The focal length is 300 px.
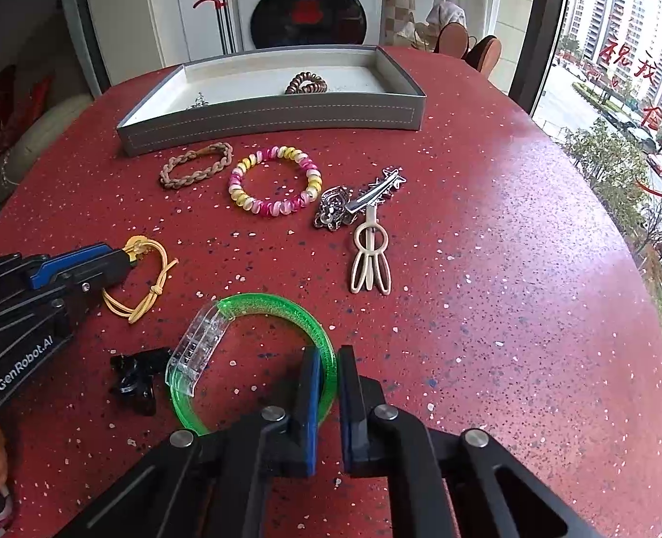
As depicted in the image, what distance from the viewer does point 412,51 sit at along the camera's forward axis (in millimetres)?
438

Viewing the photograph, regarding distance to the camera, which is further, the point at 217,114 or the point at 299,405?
the point at 217,114

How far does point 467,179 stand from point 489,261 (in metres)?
0.08

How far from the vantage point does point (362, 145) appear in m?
0.23

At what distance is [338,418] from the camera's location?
0.12 meters

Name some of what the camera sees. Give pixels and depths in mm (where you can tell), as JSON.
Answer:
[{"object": "black clip", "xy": [136, 379], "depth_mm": 109}, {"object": "green bangle", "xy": [286, 304]}, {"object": "beige hair clip", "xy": [370, 265], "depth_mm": 156}]

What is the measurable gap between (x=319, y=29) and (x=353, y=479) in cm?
140.2

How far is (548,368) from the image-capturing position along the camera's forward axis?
0.12 meters

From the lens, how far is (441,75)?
14.29 inches

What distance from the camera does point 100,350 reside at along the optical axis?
126 mm

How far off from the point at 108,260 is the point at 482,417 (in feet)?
0.68

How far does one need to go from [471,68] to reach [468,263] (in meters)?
0.49

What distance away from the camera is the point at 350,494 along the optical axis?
0.10 metres

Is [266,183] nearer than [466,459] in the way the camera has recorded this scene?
No

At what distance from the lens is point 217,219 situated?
0.589 ft

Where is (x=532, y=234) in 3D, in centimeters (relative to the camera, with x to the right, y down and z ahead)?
(14.5, -2.6, 17.8)

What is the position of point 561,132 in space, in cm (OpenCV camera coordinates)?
(182.9, -110.6, 163.7)

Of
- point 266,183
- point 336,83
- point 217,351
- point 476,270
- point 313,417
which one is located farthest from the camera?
point 336,83
